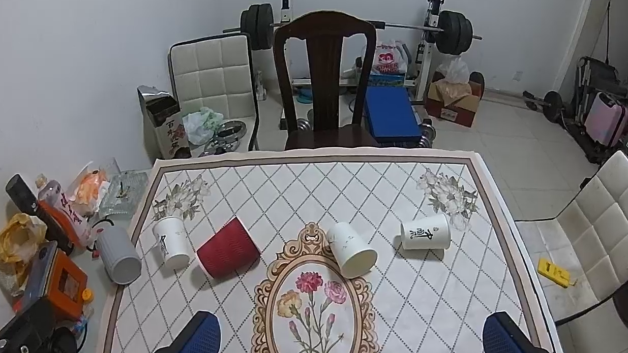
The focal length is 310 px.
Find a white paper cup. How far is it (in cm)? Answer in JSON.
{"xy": [355, 258], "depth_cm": 53.7}
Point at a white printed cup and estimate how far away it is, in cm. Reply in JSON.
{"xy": [169, 230], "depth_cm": 54.3}
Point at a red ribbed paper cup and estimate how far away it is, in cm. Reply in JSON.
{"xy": [231, 249], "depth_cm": 52.8}
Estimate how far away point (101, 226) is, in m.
0.615
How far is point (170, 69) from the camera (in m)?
1.183
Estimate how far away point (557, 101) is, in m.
2.289
